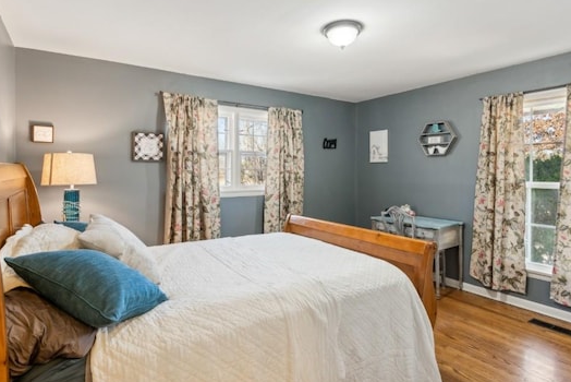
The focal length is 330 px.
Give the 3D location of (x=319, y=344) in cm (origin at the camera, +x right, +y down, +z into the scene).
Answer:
(15, 67, 148)

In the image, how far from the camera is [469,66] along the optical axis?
130 inches

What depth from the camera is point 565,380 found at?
7.09 ft

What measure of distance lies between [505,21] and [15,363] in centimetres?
320

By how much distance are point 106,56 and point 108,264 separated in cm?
253

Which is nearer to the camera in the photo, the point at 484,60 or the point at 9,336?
the point at 9,336

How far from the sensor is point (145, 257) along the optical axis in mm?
1672

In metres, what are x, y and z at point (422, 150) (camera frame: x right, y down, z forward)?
(1.71, -0.52, 4.13)

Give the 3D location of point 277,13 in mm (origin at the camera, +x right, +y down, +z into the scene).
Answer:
(-57, -1213, 2198)

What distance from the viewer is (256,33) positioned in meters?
2.51

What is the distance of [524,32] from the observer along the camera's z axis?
97.7 inches

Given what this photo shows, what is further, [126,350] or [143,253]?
[143,253]

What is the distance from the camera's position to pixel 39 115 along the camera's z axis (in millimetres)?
2901

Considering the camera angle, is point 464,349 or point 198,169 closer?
point 464,349

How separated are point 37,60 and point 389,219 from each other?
154 inches

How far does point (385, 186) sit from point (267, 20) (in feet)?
9.87

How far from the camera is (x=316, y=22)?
91.5 inches

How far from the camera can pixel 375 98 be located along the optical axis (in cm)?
474

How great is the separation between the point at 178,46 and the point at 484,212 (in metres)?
3.40

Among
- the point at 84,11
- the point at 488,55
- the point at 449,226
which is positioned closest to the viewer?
the point at 84,11

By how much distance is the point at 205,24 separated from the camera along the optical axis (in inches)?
92.8

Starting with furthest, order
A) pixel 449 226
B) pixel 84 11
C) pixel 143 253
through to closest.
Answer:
pixel 449 226 > pixel 84 11 > pixel 143 253

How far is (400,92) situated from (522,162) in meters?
1.74
